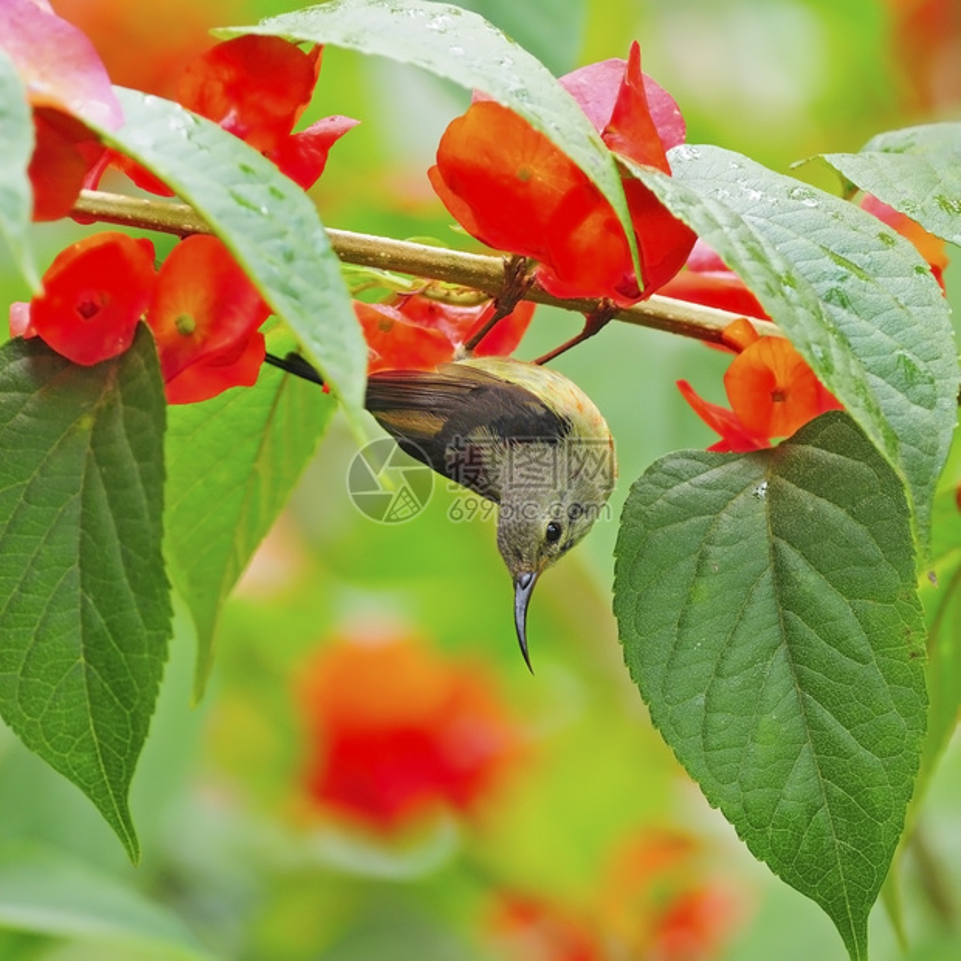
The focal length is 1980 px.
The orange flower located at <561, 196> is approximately 6 cm in width.
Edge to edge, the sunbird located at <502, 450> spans 4 cm.
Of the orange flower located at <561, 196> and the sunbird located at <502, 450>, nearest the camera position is the orange flower.
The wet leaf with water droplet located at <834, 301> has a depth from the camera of 38 cm.
